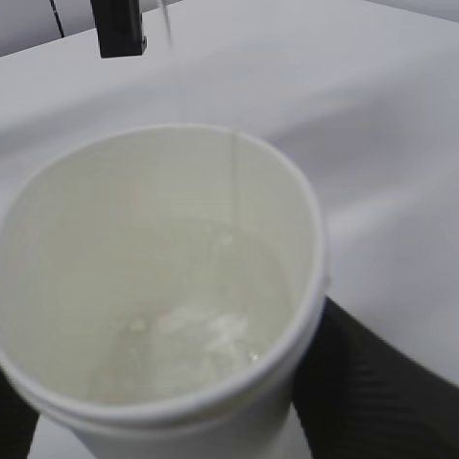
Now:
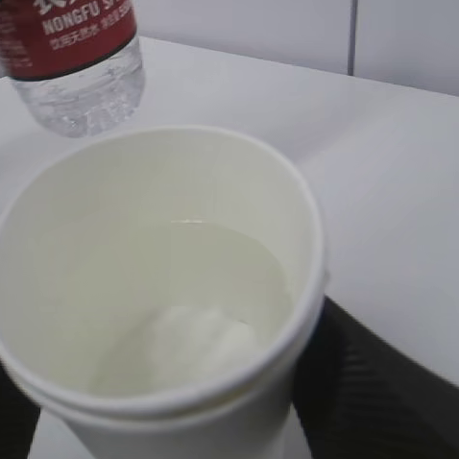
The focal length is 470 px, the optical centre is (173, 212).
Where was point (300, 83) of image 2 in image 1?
[458, 45]
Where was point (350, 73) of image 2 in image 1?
out of view
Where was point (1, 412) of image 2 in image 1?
on the gripper
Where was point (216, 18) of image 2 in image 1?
out of view
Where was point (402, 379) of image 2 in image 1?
on the gripper
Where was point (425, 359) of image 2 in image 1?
out of view
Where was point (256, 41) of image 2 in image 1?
out of view
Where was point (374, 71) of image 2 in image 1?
out of view
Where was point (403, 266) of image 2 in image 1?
out of view
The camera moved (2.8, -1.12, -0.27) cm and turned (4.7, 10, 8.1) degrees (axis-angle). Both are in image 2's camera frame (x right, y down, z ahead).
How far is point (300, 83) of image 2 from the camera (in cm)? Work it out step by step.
Match in image 1: (458, 45)
Lens distortion: small
Without the rotation = (458, 45) rotated by (-4.7, -10, -8.1) degrees = (330, 70)
Shift in x = 330 − 300 = 30 px
Pixels from centre = 330 − 173 = 157 px
Depth = (focal length × move right − pixels from centre × move ahead) ÷ shift = (470 × 2.8 − 157 × (-0.27)) ÷ 30 = (1316 − (-42.39)) ÷ 30 = 1358.39 ÷ 30 = 45.3 cm
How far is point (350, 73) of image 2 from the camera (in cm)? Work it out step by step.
Match in image 1: out of view, so can't triangulate
Depth by eye ≈ 47.0 cm
